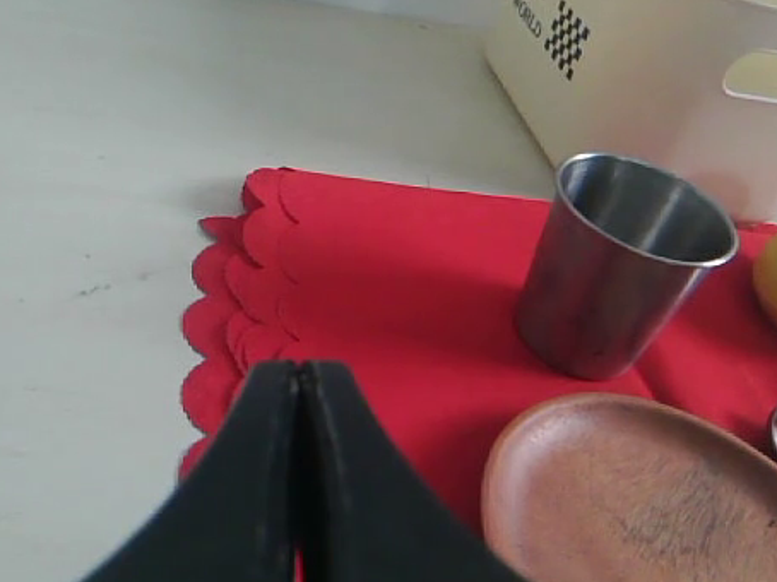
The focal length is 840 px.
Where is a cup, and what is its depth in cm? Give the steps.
Pixel: (644, 218)
Opposite edges: (524, 340), (678, 177)
Span in the image = sqrt((678 - 524)^2 + (340 - 177)^2) = 224 px
True span ≈ 9.8 cm
Depth = focal length * true span / span in the image = 840 * 9.8 / 224 = 36.8 cm
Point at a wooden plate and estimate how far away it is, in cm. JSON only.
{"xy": [625, 505], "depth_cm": 31.1}
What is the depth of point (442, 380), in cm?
35.2
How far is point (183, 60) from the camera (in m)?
0.54
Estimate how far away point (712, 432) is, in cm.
33.2
